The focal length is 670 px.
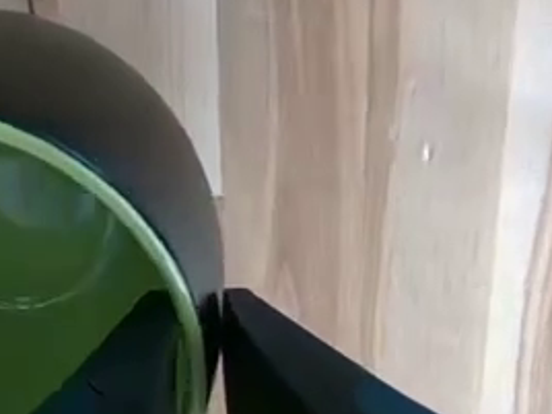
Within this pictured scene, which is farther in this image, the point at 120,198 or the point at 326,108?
the point at 326,108

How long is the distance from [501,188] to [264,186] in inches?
2.97

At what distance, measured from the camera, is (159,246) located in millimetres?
88

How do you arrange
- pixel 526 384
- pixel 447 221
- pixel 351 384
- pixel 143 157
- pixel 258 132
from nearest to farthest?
pixel 351 384, pixel 143 157, pixel 258 132, pixel 447 221, pixel 526 384

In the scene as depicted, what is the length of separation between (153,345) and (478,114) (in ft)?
0.530

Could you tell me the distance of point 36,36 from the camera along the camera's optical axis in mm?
108

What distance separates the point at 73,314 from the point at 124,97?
0.068m

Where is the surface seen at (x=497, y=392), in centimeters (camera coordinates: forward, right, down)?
(24.9, 7.4, 6.4)

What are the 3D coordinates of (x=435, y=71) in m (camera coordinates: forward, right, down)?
(0.209, 0.045, -0.040)

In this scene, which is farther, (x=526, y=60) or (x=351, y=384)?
(x=526, y=60)

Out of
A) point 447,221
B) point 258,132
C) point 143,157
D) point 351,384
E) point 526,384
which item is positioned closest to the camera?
point 351,384

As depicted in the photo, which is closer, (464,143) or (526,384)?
(464,143)

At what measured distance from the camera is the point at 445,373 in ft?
0.792

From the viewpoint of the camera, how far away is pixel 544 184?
22.9cm

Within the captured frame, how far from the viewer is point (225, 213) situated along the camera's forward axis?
205 millimetres

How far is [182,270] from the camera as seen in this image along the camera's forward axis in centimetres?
9.2

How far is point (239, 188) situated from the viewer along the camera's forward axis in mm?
204

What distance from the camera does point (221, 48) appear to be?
190 mm

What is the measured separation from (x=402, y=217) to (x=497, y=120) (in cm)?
4.0

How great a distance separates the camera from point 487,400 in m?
0.249

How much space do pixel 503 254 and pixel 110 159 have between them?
0.174 m

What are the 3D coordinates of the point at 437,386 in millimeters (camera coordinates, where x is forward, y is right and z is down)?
(242, 53, 61)
